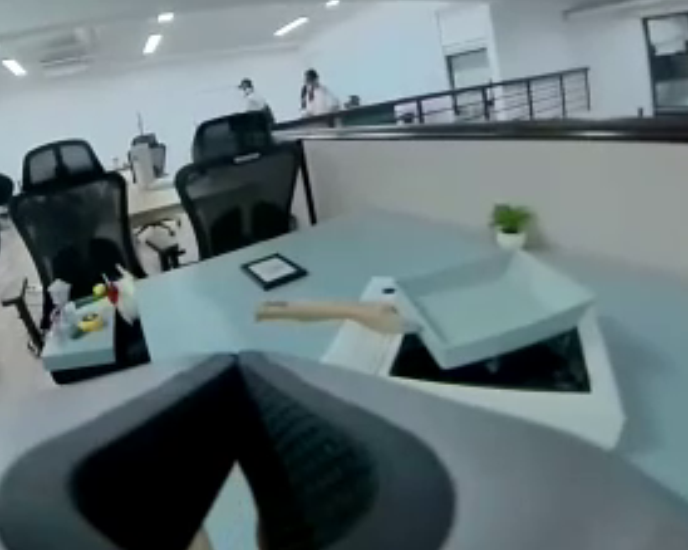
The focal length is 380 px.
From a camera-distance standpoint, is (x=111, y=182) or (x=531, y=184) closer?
(x=531, y=184)

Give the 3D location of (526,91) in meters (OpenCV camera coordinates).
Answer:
(2.656, -2.354, 4.827)

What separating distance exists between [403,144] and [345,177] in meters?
0.331

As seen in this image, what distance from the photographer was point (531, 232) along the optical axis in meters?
0.855

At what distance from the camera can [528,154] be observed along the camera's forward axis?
0.781m

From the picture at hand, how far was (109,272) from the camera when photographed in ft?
4.673

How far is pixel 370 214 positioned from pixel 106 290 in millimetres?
1089

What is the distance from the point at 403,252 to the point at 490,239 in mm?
208

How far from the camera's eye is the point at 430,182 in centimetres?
103.8

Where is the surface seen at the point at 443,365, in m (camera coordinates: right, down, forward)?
(0.099, 0.091, 0.400)

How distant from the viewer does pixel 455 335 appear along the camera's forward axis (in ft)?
1.503

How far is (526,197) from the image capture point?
833 millimetres

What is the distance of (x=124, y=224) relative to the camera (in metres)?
1.418

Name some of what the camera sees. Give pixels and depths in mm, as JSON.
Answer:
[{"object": "pan", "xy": [498, 307], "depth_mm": 487}]

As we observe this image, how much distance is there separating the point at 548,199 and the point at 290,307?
0.649 m

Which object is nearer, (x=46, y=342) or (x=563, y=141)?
(x=563, y=141)

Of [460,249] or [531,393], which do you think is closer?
[531,393]

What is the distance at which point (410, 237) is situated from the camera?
1.004m
